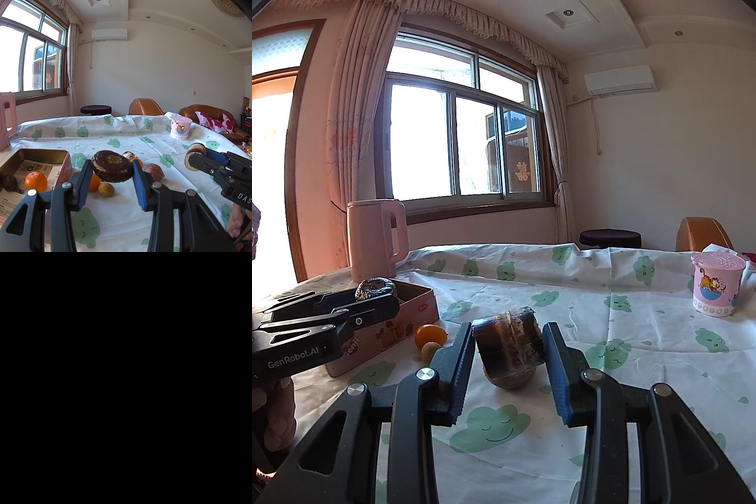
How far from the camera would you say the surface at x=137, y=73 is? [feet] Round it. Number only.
8

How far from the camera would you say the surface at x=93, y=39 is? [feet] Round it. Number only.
7

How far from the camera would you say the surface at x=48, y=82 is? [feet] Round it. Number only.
5

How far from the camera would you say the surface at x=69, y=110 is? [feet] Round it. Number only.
7

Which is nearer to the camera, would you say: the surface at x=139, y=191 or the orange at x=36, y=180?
surface at x=139, y=191

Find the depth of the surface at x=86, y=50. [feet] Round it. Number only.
7

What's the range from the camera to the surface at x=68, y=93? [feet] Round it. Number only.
7

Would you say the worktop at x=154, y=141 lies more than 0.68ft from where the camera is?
yes

